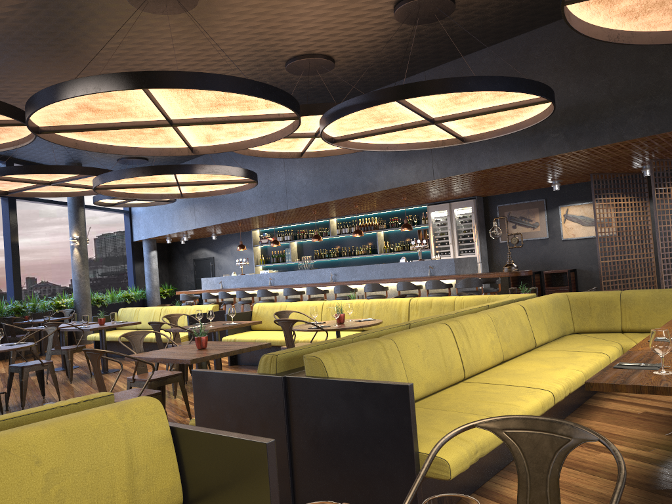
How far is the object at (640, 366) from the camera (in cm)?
292.6
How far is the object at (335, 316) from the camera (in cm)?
625.6
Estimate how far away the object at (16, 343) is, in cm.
703.0
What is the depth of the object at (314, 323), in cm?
672.4
